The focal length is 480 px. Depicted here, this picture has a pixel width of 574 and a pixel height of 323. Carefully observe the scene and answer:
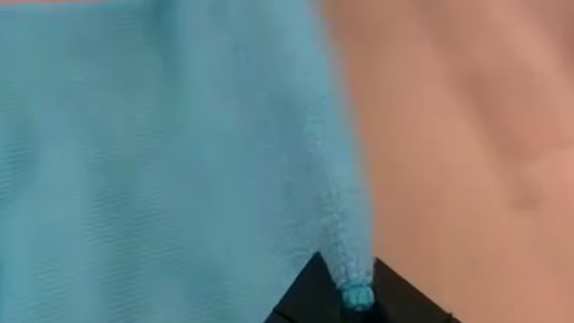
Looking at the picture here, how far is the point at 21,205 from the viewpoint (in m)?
0.175

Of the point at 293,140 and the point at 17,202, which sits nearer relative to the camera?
the point at 293,140

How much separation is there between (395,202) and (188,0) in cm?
11.5

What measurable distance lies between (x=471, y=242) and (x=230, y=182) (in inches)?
3.49

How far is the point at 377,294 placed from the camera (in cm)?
8.0

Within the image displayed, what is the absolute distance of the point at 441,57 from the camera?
20.1 cm

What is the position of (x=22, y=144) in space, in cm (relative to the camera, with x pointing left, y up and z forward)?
(9.9, 0.6, 18.4)

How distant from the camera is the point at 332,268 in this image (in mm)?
92

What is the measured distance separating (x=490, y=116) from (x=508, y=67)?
0.084 ft

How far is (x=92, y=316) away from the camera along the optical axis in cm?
15.9

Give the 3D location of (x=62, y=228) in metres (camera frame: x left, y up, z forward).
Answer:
(0.080, -0.024, 0.172)

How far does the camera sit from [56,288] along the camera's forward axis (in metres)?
0.163

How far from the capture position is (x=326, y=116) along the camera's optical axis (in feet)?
0.399

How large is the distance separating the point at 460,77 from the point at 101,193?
0.148 metres

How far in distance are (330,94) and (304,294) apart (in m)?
0.061

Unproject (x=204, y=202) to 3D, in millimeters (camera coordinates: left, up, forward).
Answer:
(29, -15, 174)

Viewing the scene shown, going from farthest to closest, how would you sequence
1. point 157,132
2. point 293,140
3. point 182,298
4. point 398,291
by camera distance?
1. point 157,132
2. point 182,298
3. point 293,140
4. point 398,291

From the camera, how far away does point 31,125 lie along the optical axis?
0.615 feet

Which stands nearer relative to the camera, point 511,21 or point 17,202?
point 17,202

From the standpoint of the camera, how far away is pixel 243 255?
0.522 feet

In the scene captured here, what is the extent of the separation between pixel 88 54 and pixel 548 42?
0.631 ft

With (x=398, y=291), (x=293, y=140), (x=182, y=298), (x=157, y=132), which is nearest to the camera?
(x=398, y=291)
